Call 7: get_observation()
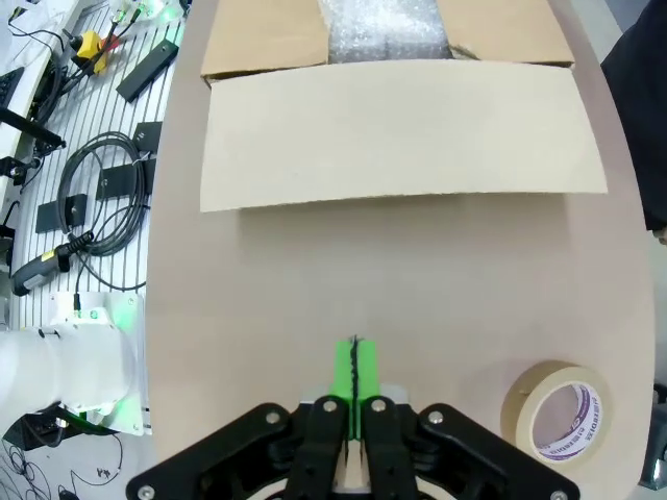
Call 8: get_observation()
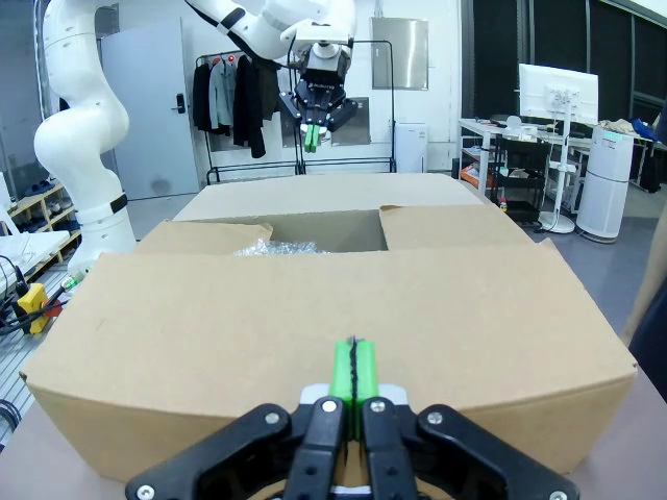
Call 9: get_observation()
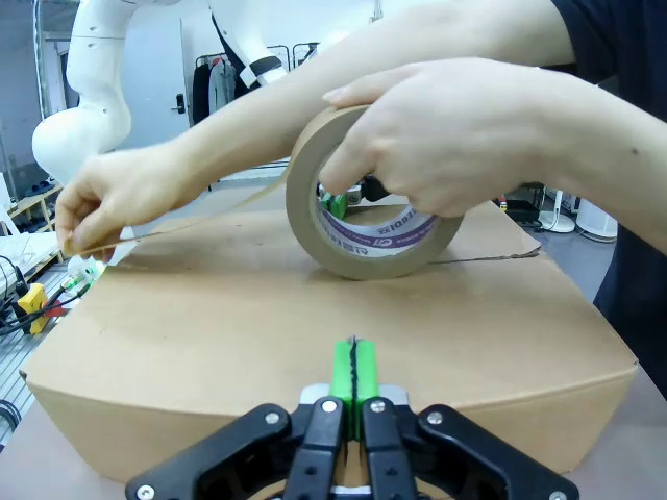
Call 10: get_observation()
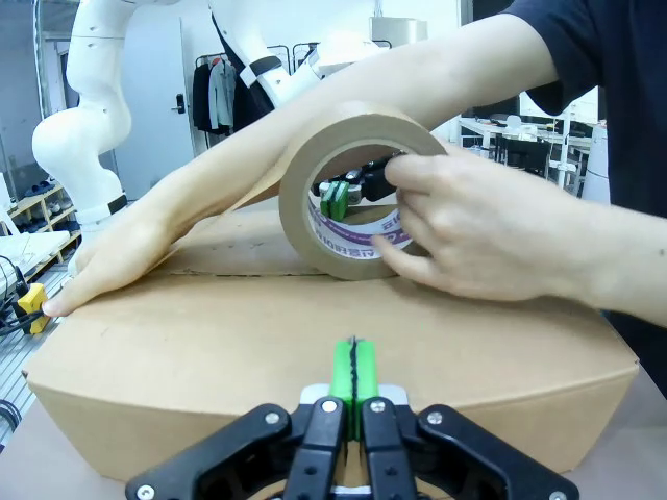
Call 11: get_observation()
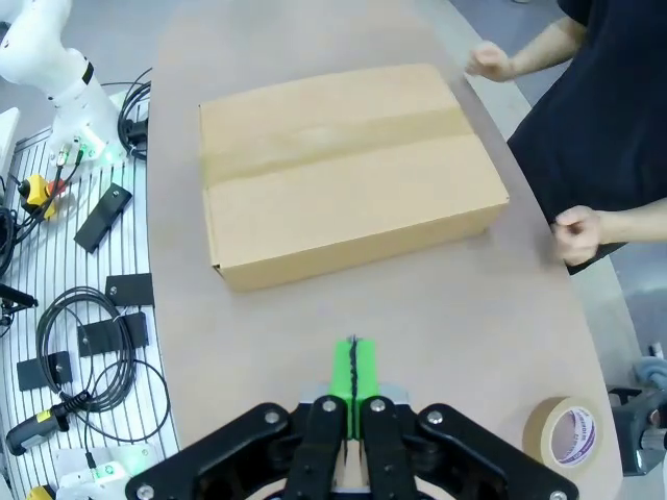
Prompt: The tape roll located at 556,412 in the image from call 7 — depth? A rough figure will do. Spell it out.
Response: thirty centimetres

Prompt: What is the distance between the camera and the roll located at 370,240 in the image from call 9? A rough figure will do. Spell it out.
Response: twenty-six centimetres

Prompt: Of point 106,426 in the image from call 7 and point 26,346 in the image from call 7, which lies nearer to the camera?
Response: point 26,346 in the image from call 7

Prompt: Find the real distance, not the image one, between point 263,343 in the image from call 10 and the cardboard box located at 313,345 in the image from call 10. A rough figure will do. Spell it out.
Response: three centimetres

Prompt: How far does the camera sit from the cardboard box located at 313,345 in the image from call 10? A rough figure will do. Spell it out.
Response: nineteen centimetres

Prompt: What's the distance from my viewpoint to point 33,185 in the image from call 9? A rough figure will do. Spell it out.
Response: two hundred sixty-one centimetres

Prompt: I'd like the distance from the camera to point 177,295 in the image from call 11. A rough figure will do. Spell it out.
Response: forty-seven centimetres

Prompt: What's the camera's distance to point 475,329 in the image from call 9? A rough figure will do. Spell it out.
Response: eighteen centimetres

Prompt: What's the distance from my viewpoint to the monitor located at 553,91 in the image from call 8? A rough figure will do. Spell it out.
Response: two hundred seventeen centimetres

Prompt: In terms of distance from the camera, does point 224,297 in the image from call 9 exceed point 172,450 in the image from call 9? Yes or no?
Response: yes

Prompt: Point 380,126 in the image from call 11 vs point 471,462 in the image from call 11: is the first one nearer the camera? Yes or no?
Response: no

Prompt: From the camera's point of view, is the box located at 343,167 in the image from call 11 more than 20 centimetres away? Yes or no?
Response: yes

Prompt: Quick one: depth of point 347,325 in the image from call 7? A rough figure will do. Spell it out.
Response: thirty-six centimetres

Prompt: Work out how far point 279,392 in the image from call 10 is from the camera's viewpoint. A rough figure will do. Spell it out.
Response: sixteen centimetres

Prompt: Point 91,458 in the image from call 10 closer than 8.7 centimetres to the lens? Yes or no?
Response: no

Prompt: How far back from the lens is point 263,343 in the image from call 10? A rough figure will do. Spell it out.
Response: twenty centimetres

